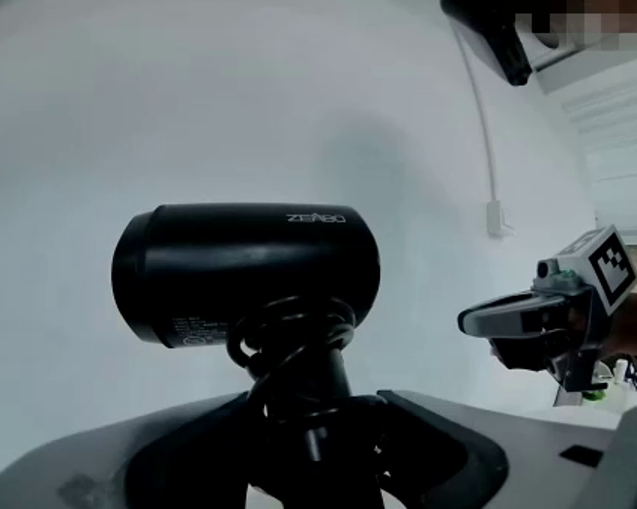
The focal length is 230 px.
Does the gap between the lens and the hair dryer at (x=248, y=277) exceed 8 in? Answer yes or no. No.
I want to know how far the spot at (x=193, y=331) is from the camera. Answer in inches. Approx. 4.0 in.
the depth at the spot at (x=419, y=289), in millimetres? Approx. 438 mm.
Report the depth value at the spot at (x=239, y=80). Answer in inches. Approx. 13.5 in.
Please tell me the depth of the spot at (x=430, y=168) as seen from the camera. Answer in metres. Approx. 0.471 m.
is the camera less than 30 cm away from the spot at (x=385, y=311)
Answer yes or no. No.
